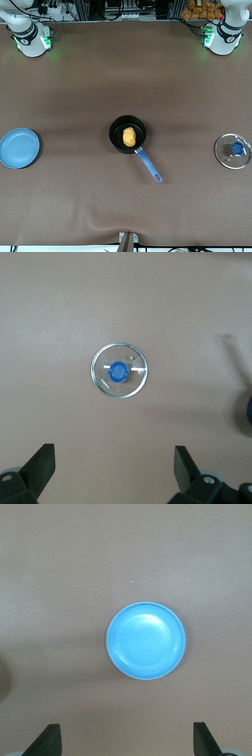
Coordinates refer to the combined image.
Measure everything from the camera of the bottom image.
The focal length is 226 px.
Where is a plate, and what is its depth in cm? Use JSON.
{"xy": [145, 640], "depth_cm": 57.1}
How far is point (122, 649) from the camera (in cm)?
57.7
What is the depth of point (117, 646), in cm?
57.4
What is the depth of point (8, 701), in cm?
63.6
